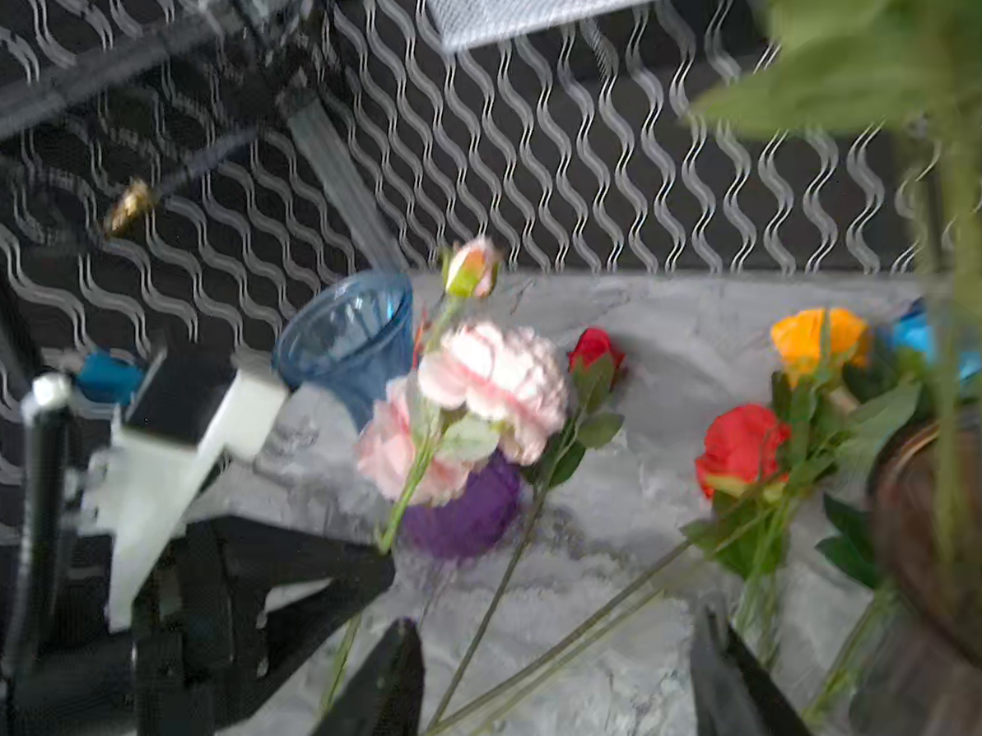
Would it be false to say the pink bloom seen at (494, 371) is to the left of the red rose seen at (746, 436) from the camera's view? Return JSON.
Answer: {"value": "no"}
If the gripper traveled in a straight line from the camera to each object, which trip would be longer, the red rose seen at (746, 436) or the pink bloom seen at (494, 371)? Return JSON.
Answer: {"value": "the red rose"}
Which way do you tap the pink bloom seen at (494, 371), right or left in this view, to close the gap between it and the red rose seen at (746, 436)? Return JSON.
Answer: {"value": "right"}
